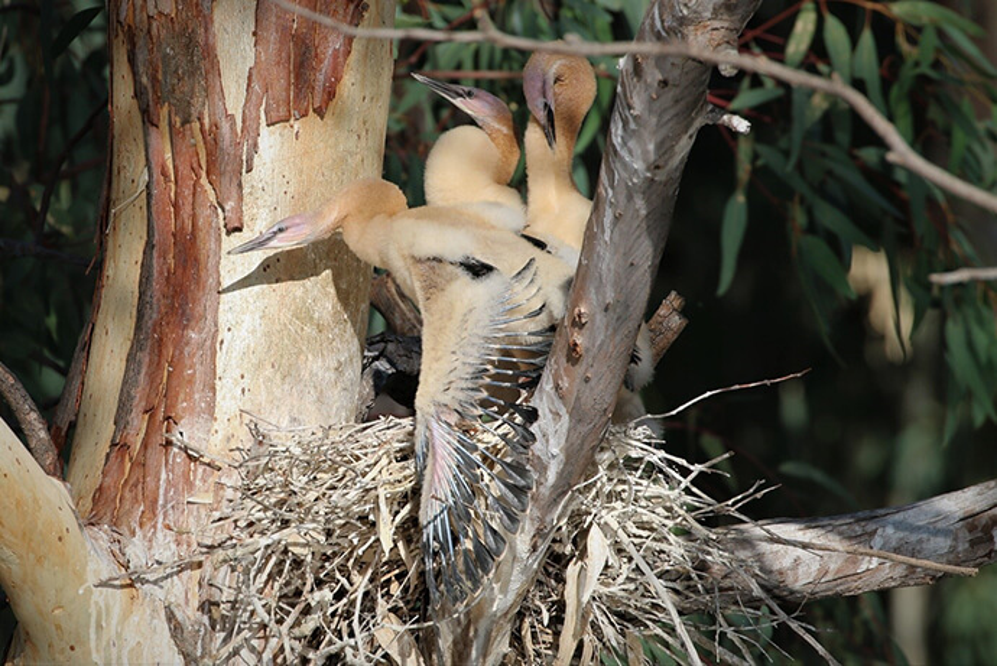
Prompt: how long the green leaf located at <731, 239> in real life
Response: About 0.08 m

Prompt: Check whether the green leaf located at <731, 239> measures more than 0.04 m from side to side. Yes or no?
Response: No

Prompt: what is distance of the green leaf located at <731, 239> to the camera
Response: About 1.41 m

